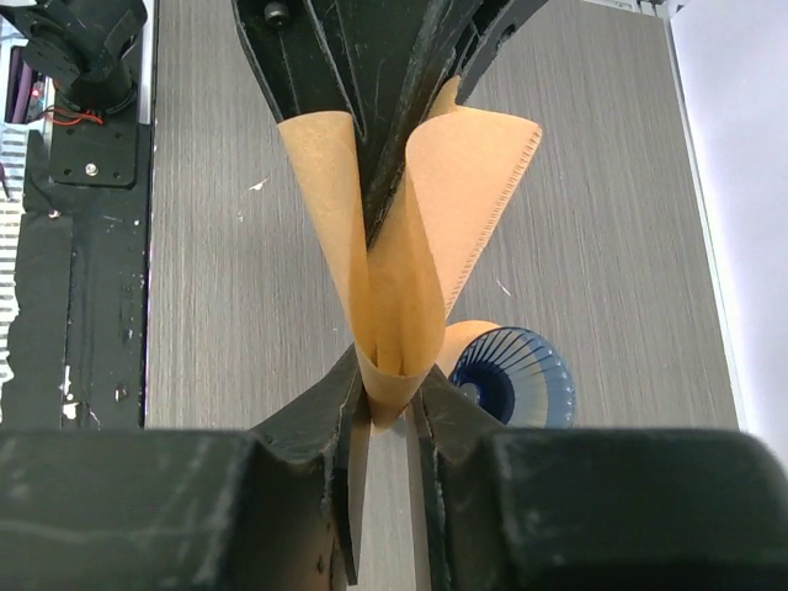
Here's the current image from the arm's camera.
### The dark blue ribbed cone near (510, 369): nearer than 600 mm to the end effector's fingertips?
Yes

